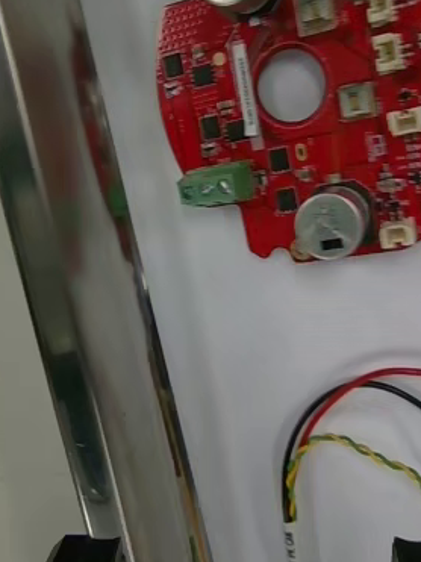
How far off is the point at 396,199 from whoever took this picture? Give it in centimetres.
Its depth is about 14.5 centimetres.
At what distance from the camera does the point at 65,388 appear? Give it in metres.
0.154 metres or so.
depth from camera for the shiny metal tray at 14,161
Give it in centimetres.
14.4 centimetres.
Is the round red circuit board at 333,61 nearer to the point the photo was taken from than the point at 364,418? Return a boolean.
true
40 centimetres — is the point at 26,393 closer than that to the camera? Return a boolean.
true
